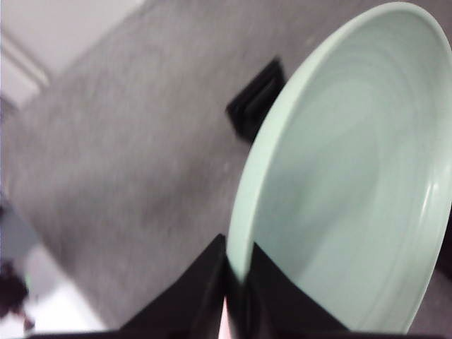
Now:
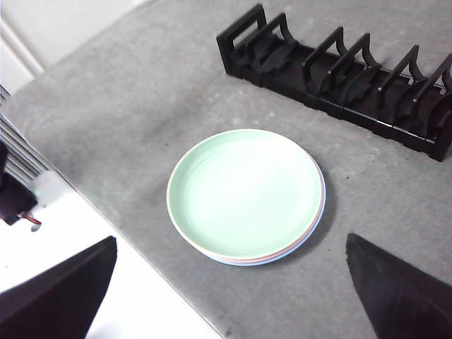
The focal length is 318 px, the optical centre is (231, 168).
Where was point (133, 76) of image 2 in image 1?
[128, 124]
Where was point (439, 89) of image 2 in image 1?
out of view
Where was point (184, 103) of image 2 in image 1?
[188, 173]
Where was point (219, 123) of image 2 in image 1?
[228, 208]
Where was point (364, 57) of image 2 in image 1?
hidden
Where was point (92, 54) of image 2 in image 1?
[79, 83]
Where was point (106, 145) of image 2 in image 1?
[100, 224]
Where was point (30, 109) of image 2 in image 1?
[11, 158]
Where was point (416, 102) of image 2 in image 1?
out of view
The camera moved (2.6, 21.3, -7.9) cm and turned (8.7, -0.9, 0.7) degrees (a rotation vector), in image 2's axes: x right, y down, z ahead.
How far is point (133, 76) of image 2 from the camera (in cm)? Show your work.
Same point in image 1: (128, 124)
Lens distortion: small
With the camera's turn undone = (128, 124) rotated by (-8.7, 0.9, -0.7) degrees = (134, 174)
Parallax in y = 174 - 76 = 98 px
Pixels from centre = 174 - 168 = 6 px
Depth = (focal length * move down - pixels from centre * move ahead) / parallax = (318 * 21.3 - 6 * (-7.9)) / 98 = (6773.4 - (-47.4)) / 98 = 6820.8 / 98 = 69.6 cm
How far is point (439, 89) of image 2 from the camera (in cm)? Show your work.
Same point in image 1: out of view, so can't triangulate
Depth ≈ 45.9 cm
